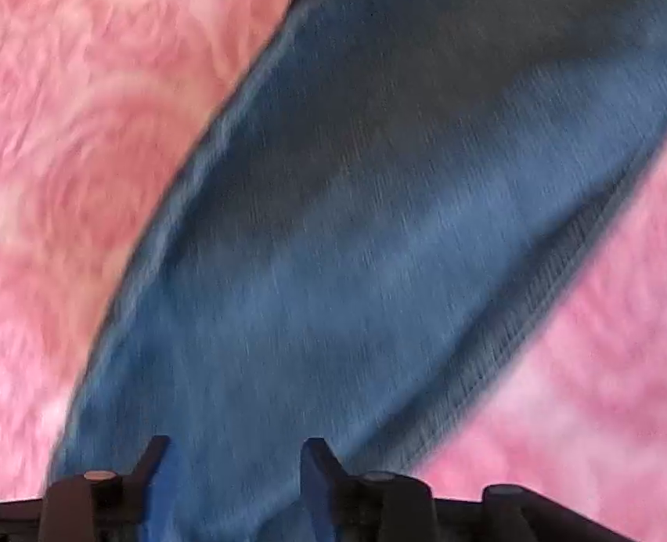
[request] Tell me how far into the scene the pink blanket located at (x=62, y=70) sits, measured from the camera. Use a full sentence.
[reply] From the lens, the pink blanket located at (x=62, y=70) is about 32.4 cm away.
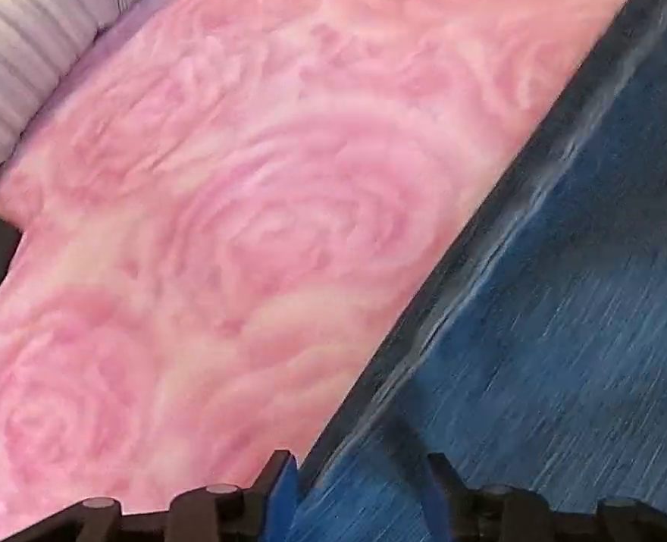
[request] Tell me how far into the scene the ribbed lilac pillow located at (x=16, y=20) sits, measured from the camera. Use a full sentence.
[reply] From the lens, the ribbed lilac pillow located at (x=16, y=20) is about 29.6 cm away.
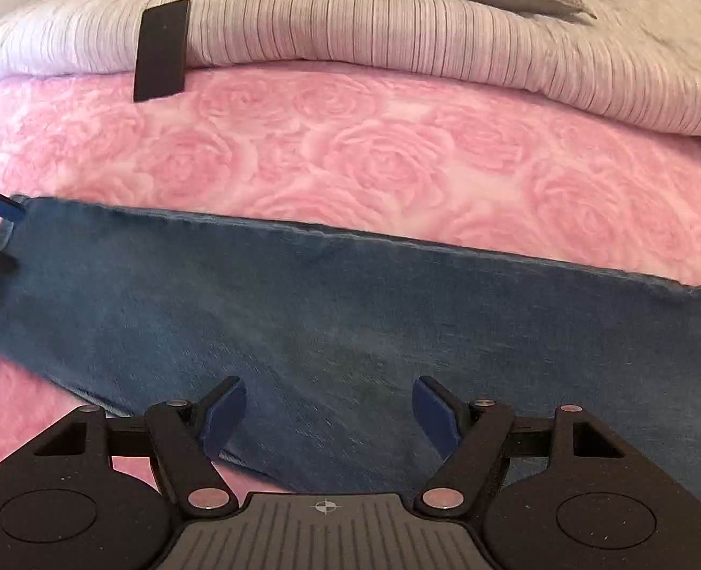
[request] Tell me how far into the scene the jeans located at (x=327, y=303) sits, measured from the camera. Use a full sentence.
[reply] From the lens, the jeans located at (x=327, y=303) is about 24.0 cm away.
